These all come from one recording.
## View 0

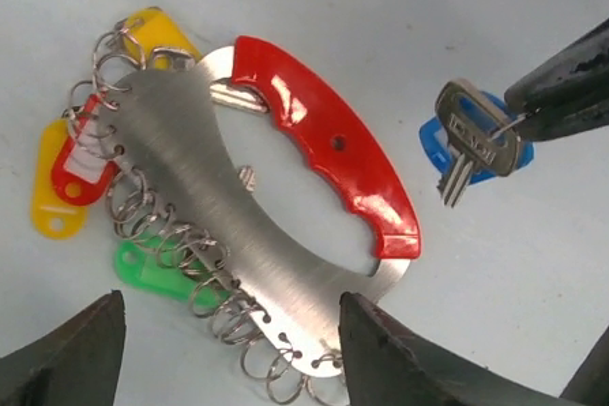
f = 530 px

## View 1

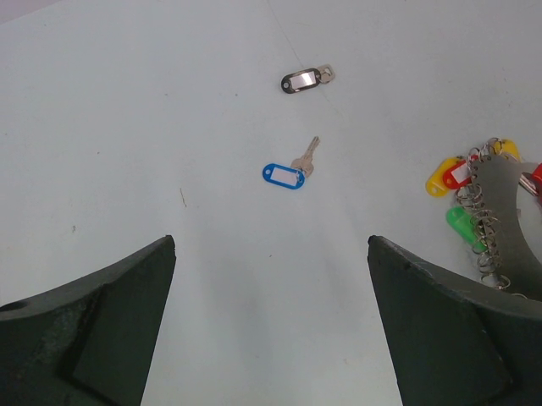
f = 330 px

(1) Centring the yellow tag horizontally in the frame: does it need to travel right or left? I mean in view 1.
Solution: left
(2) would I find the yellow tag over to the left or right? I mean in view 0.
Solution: left
